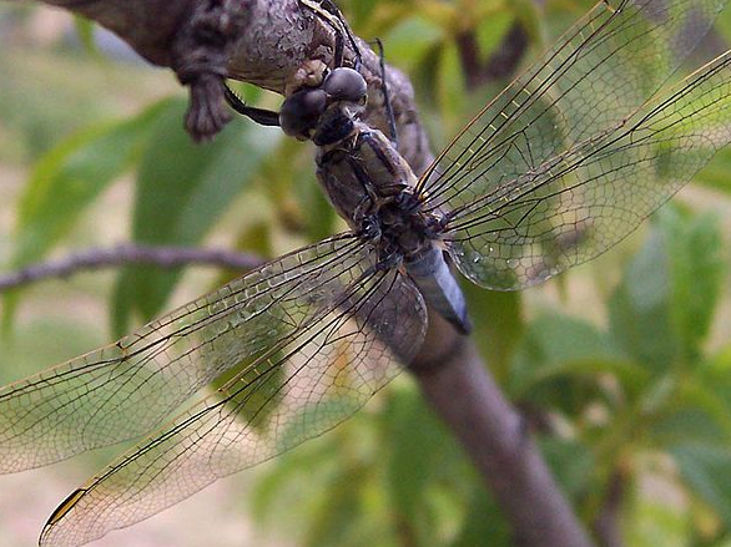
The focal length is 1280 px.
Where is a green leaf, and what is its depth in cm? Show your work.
Pixel: (182, 199)
Edge pixels: (115, 329), (237, 120)
Apparent span = √((237 - 115)² + (329 - 120)²) = 242 px
Physical span ≈ 2.1 cm
Distance = focal length × physical span / apparent span = 1280 × 2.1 / 242 = 11.1 cm
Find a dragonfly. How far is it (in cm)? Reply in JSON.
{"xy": [406, 229], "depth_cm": 8.3}
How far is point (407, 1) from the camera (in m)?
0.109
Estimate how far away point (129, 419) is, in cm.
8.8
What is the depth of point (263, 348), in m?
0.088
